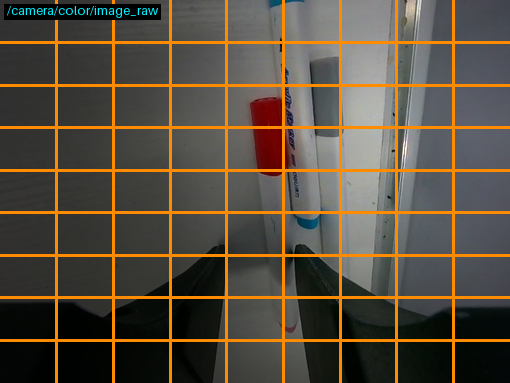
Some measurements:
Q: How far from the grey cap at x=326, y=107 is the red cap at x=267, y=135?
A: 27 mm
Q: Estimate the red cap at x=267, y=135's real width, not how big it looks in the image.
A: 13 mm
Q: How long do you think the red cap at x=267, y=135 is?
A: 32 mm
